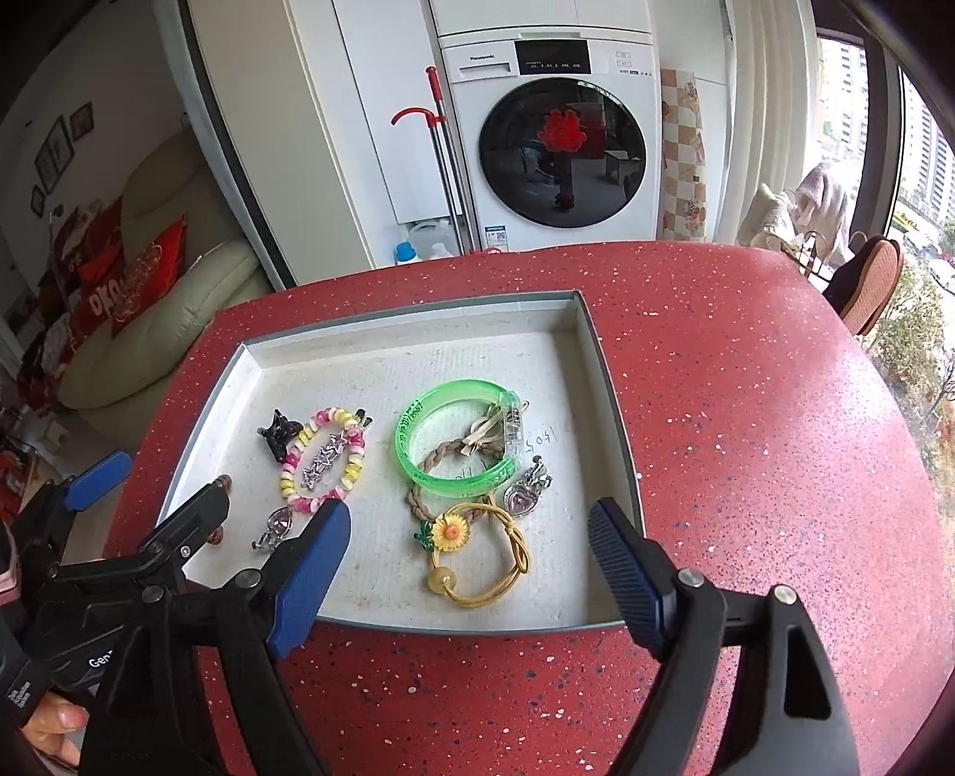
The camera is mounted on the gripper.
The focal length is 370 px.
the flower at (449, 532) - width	1.8 cm.
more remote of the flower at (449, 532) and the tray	The tray.
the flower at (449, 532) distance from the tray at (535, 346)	14.9 cm.
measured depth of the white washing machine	73.6 cm.
